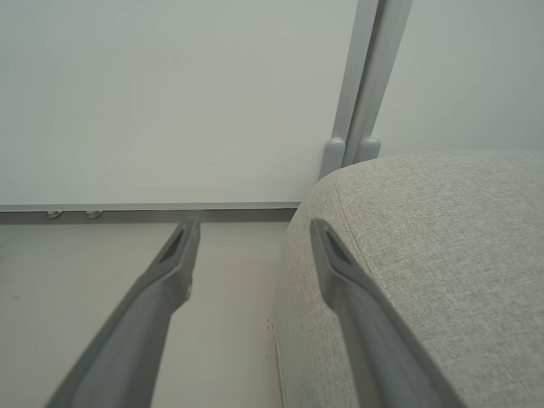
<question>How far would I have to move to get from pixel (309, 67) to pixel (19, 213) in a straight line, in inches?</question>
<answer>31.0 in</answer>
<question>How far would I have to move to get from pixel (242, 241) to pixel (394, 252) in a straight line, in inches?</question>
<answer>18.3 in</answer>
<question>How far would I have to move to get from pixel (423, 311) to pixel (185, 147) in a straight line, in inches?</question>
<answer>17.8 in</answer>
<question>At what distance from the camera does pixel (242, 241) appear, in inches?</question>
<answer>25.0 in</answer>
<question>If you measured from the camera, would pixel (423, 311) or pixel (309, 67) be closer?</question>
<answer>pixel (423, 311)</answer>
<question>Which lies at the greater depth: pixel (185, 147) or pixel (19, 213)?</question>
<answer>pixel (19, 213)</answer>
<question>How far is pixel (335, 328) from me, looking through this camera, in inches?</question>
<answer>7.7 in</answer>
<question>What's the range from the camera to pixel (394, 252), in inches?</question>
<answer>7.8 in</answer>
